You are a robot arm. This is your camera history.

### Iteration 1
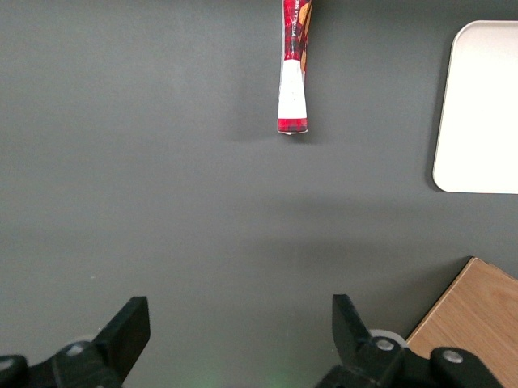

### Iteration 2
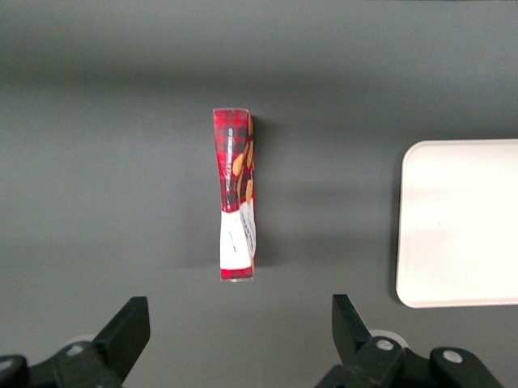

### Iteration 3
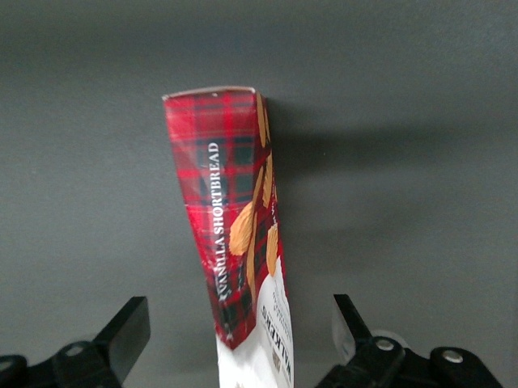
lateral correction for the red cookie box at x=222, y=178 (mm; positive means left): 4
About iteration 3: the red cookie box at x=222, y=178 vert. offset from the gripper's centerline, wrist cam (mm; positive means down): -65
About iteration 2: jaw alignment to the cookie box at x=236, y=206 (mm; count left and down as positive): [16, -7]
